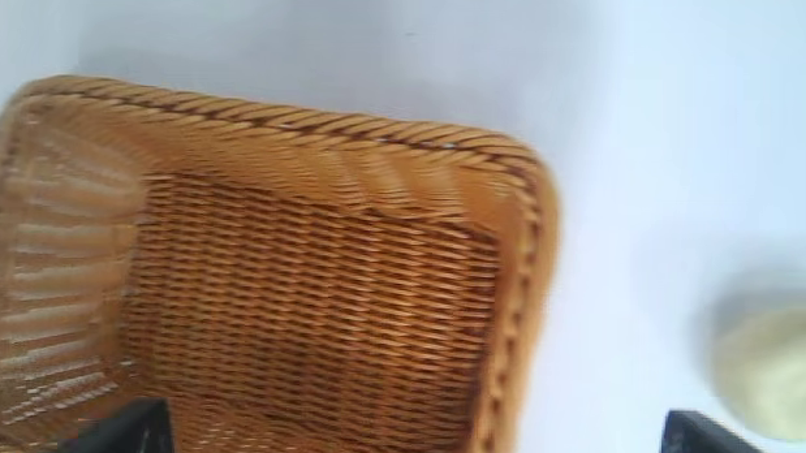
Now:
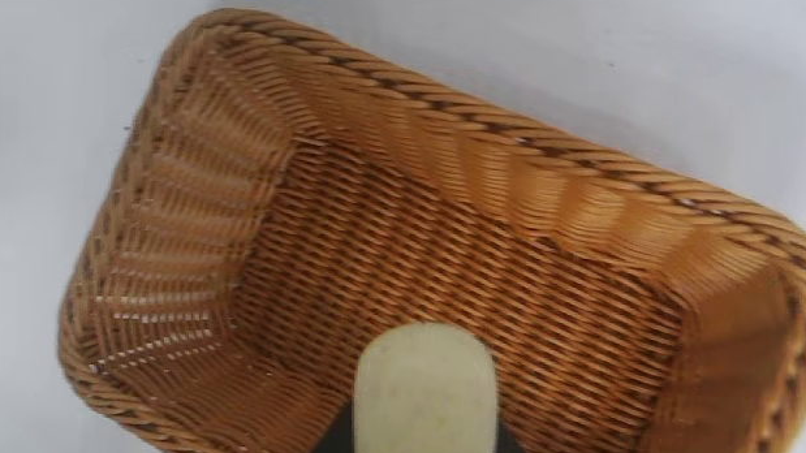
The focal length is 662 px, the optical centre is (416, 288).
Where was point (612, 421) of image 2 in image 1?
[454, 359]
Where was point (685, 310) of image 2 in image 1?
[499, 242]
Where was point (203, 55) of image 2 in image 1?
[23, 126]
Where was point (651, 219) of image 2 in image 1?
[414, 167]
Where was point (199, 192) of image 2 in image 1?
[56, 245]
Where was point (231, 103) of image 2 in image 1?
[66, 162]
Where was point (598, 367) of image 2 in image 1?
[434, 315]
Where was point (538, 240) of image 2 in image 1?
[364, 212]
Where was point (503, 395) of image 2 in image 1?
[359, 362]
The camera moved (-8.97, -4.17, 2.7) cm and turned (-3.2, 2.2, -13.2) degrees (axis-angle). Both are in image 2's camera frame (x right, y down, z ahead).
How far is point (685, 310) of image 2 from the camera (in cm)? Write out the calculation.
In image 1: (499, 242)
Lens distortion: small
Without the rotation = (499, 242) rotated by (3.2, -2.2, 13.2) degrees = (486, 223)
Disparity in x = 486 − 685 = -199 px
Pixels from centre = 486 − 416 = 70 px
Depth = (focal length × move right − pixels from centre × move ahead) ÷ disparity = (662 × (-8.97) − 70 × 2.7) ÷ (-199) = (-5938.14 − 189) ÷ (-199) = -6127.14 ÷ (-199) = 30.8 cm
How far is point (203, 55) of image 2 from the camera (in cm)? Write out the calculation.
In image 1: (23, 126)
Lens distortion: small
Without the rotation = (23, 126) rotated by (3.2, -2.2, 13.2) degrees = (34, -11)
Disparity in x = 34 − 203 = -169 px
Pixels from centre = 34 − 416 = -382 px
Depth = (focal length × move right − pixels from centre × move ahead) ÷ disparity = (662 × (-8.97) − (-382) × 2.7) ÷ (-169) = (-5938.14 − (-1031.4)) ÷ (-169) = -4906.74 ÷ (-169) = 29.0 cm
